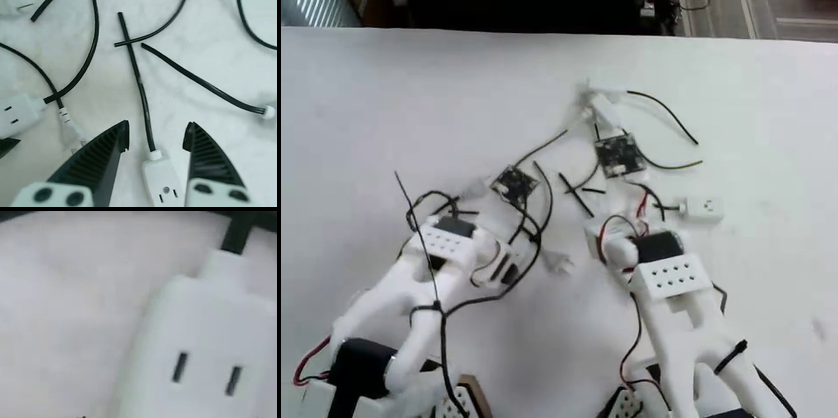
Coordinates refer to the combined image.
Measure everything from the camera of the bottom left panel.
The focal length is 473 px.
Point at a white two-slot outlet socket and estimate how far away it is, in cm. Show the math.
Pixel: (199, 386)
Edges: (132, 349), (263, 373)
Apparent span = √((263 − 132)² + (373 − 349)²) = 133 px
True span ≈ 3.4 cm
Depth = focal length × true span / apparent span = 473 × 3.4 / 133 = 12.1 cm
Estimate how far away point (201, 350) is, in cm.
12.1
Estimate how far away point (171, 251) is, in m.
0.12
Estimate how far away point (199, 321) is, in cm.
12.0
